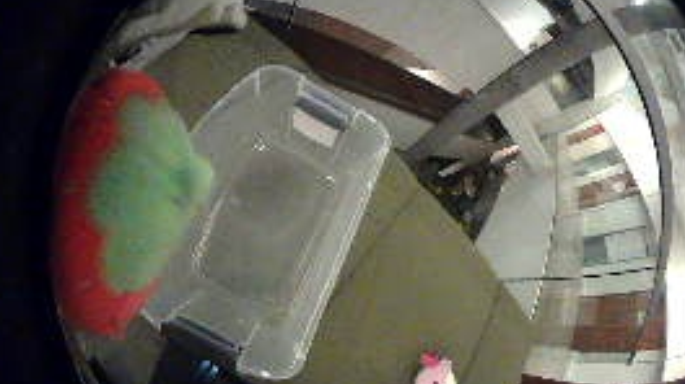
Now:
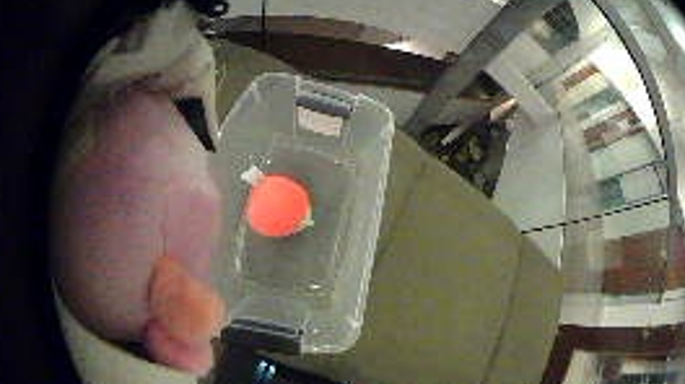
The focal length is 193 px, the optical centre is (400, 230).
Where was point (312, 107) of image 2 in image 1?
[310, 111]
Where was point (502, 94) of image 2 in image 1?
[506, 139]
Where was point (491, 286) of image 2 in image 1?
[459, 330]
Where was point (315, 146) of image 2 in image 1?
[304, 151]
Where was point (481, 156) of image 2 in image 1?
[474, 195]
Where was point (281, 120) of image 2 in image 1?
[276, 117]
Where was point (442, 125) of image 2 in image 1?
[442, 158]
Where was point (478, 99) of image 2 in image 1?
[483, 140]
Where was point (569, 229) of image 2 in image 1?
[547, 281]
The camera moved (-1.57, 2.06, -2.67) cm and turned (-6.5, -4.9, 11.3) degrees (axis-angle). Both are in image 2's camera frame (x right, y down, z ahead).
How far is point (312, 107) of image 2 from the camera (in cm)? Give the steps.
Match in image 1: (310, 111)
Lens distortion: too large to triangulate
Estimated depth ≈ 34.8 cm
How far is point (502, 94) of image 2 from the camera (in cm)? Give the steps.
Match in image 1: (506, 139)
Lens distortion: too large to triangulate
Estimated depth ≈ 450.7 cm
